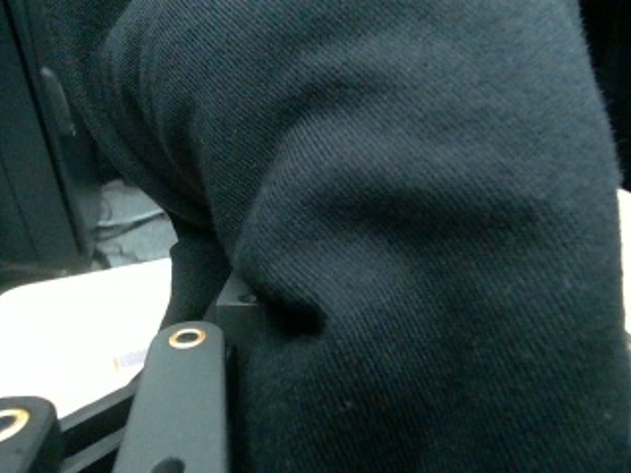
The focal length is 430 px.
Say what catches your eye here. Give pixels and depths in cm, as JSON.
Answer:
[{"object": "desk", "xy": [64, 326], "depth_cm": 36.6}, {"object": "black garment", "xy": [389, 237], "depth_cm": 5.8}]

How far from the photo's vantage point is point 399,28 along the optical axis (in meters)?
0.060

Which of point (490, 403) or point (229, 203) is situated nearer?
point (490, 403)

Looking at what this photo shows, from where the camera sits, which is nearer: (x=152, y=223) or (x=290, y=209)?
(x=290, y=209)

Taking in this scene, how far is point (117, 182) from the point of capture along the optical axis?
7.569 feet

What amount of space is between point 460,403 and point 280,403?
26 millimetres

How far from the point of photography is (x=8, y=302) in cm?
39.2

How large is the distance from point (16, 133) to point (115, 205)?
84.8 cm

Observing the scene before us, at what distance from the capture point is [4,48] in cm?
114.9

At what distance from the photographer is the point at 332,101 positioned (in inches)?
2.39

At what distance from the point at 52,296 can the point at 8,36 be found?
3.573 ft

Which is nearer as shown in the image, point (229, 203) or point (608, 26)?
point (229, 203)

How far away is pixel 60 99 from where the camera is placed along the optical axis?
130.4cm

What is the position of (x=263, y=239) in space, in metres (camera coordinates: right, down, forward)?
(-0.008, 0.000, 0.065)

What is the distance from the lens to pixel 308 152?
0.061m

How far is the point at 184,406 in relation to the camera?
6.3cm

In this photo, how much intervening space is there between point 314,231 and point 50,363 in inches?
13.77

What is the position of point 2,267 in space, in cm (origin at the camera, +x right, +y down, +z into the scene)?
(-102.7, 10.1, 144.2)
